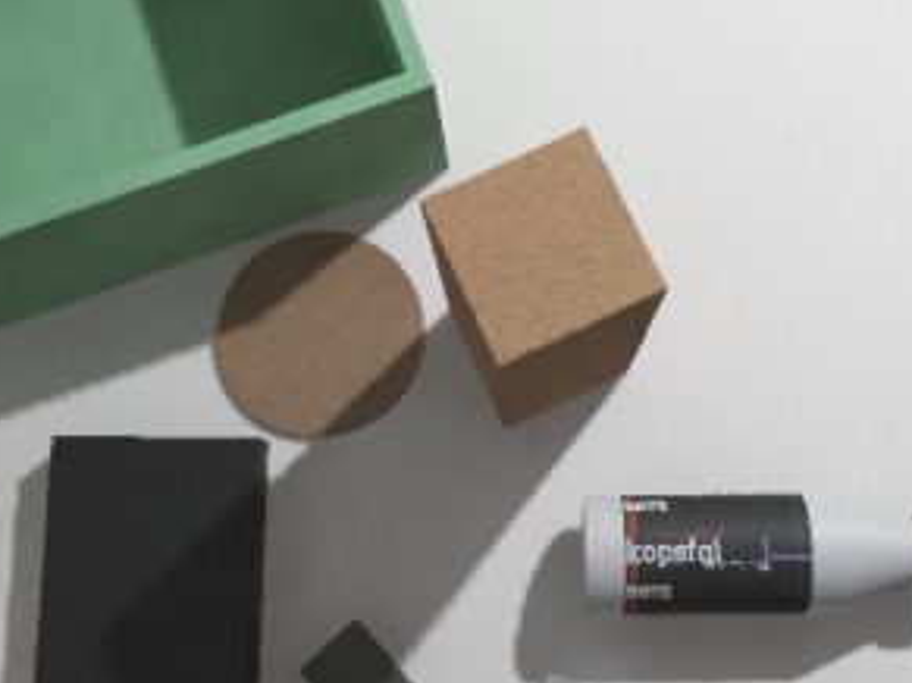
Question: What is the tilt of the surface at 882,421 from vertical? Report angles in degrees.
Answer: ~90°

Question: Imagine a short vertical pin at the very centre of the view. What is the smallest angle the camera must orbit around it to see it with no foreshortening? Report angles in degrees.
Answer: ~80°

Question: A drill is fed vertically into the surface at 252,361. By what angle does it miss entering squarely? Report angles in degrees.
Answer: ~0°

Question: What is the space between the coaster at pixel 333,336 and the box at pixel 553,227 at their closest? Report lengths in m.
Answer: ~0.011 meters

